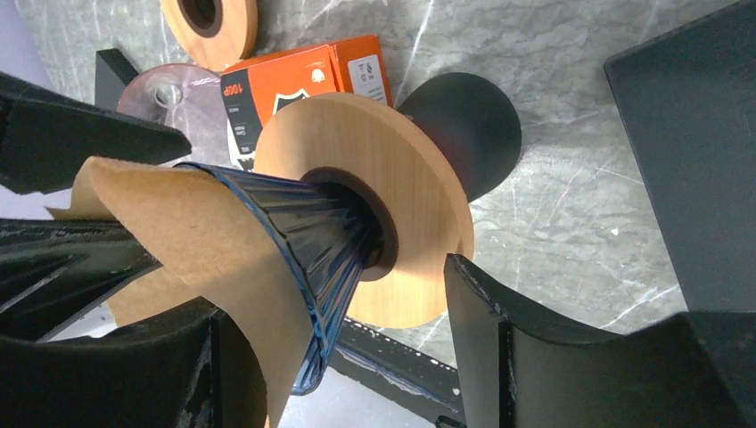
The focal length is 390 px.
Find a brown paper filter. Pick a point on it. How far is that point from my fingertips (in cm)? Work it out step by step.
Where the fingertips would meet: pixel (370, 260), depth ≈ 14.9 cm
Brown paper filter: pixel (184, 216), depth ≈ 10.0 cm
Forward = object depth - fingertip depth = 10.0 - 14.9 = -4.9 cm
Right of the fingertips ≈ -4.6 cm
Down from the fingertips ≈ -1.8 cm
Total distance = √(forward² + right² + down²) = √((-4.9)² + (-4.6)² + (-1.8)²) = 7.0 cm
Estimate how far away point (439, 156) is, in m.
0.148
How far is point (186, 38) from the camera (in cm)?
36.6
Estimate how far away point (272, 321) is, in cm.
10.0
